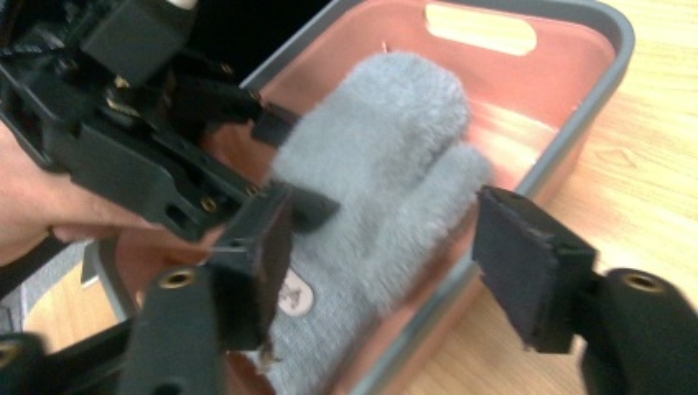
(1) Judge whether the cuff seen at (292, 297) lies more than 20 inches away from the camera.
Solution: No.
(2) From the cuff seen at (292, 297), how far is the spot at pixel (165, 145)? Reply in plain English.
Solution: About 3.7 inches apart.
(3) Camera distance of the spot at pixel (320, 176)? Reply in plain English.
Solution: Its depth is about 7.7 inches.
(4) Tell me how far into the scene the spot at pixel (590, 213) sits, measured from the camera. Reply in plain English.
Solution: That's 8.2 inches.
(5) The spot at pixel (499, 183) vs the spot at pixel (165, 145), which is nearer the lens? Reply in plain English.
Solution: That would be the spot at pixel (165, 145).
(6) If I drew a straight line from the spot at pixel (672, 241) to the spot at pixel (107, 265), how long would it be? Reply in plain English.
Solution: roughly 11.9 inches
(7) How far from the camera would you say the spot at pixel (672, 241) is? Reply in plain English.
Solution: 7.4 inches from the camera.
(8) What's the length of the vector from the spot at pixel (590, 213) to the spot at pixel (499, 183)? Reply in plain English.
Solution: ~2.1 inches
